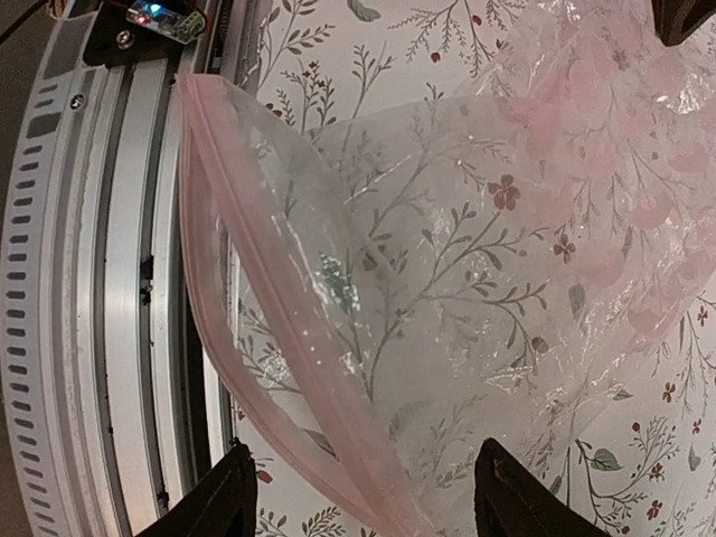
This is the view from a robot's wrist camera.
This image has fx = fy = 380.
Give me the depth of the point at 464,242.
0.183 meters
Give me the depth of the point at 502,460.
0.077 meters
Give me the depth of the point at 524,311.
0.183 meters
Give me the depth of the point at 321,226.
0.178 meters
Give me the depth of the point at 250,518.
0.084 meters
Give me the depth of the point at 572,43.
0.204 meters
